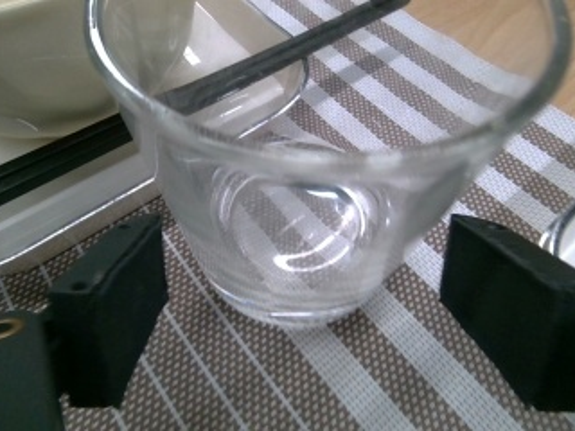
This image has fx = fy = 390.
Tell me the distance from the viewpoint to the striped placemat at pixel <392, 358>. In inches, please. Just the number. 4.5
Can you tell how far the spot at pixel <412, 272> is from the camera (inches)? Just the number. 5.1
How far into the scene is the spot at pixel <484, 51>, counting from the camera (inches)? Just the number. 7.4
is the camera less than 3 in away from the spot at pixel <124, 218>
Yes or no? No.
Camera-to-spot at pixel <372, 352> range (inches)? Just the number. 4.5
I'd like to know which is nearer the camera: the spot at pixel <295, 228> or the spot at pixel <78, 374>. spot at pixel <78, 374>
